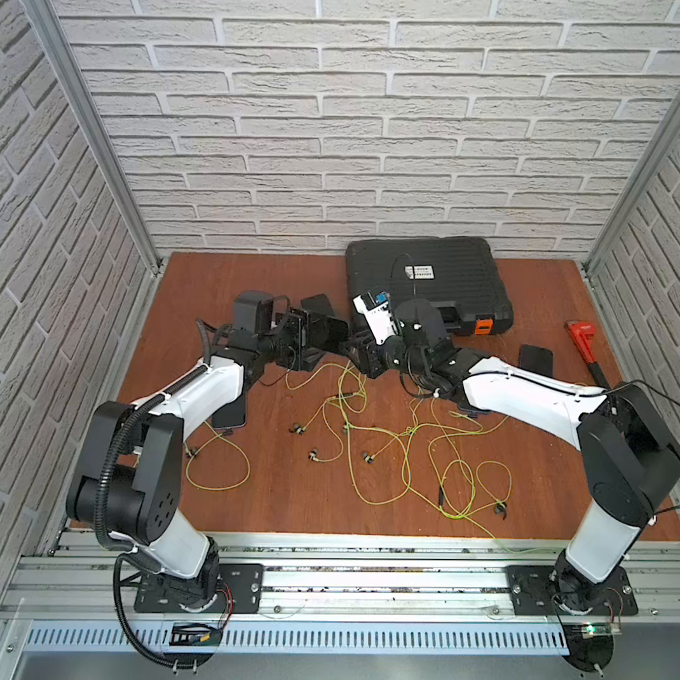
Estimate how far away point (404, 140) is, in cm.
100.6
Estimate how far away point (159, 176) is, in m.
1.073
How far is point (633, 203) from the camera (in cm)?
107.7
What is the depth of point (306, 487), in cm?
86.7
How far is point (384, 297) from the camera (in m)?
0.758
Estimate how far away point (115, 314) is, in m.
1.095
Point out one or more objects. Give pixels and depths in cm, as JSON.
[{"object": "aluminium rail frame", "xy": [469, 576], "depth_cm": 78.8}, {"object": "red pipe wrench", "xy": [582, 331], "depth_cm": 107.7}]
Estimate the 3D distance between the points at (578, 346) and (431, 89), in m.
0.655
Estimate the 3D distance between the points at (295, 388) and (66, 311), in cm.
47.0
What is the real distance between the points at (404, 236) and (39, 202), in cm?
79.9
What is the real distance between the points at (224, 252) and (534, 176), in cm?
80.3
